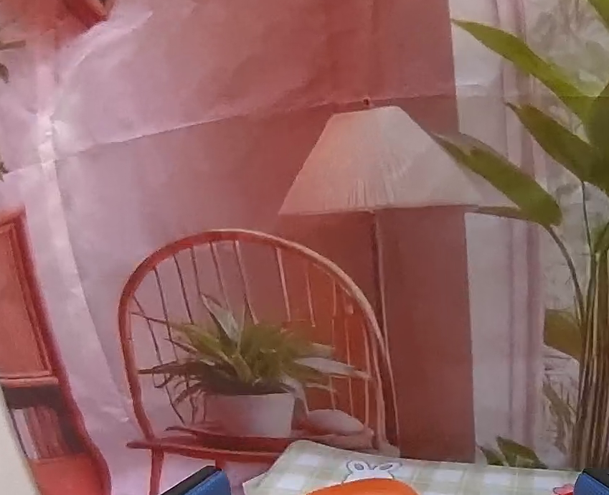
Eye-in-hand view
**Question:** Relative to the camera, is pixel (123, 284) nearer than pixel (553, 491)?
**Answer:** No

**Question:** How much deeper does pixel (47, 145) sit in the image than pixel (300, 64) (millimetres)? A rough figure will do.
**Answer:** 130

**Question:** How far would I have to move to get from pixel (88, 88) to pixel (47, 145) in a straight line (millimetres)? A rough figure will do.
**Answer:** 113

